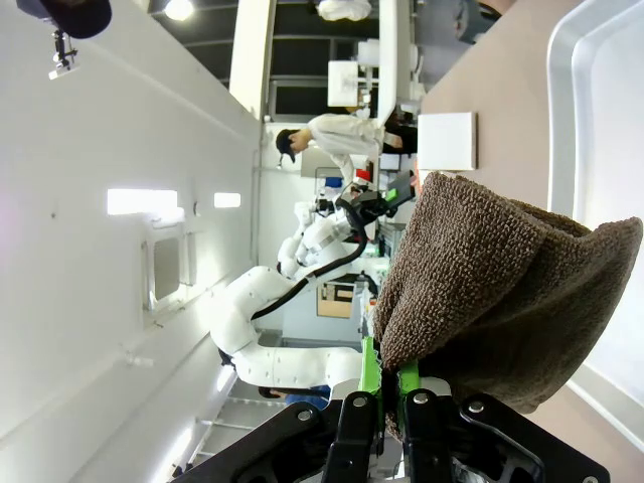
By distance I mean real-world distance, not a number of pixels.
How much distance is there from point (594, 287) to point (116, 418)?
2.714 meters

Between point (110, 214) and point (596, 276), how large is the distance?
8.167 feet

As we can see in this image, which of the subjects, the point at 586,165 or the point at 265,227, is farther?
the point at 265,227

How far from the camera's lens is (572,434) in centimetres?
26.6

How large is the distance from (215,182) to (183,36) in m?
2.440

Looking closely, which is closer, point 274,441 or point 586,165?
point 274,441

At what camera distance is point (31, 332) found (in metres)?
1.409

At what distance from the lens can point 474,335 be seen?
121 millimetres

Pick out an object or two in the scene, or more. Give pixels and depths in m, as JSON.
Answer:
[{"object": "cloth", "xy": [503, 292], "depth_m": 0.098}]

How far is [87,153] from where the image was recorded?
1.832 metres

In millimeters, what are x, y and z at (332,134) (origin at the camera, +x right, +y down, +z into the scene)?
(110, -804, 2413)

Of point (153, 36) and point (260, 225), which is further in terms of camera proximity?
point (260, 225)

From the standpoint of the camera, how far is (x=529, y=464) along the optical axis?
0.226 ft

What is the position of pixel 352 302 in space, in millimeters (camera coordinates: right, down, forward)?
(321, 441, 3220)

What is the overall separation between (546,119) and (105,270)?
7.830 ft

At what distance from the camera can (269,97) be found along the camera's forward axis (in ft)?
16.536

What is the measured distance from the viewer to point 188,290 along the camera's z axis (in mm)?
3410

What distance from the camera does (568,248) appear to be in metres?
0.091
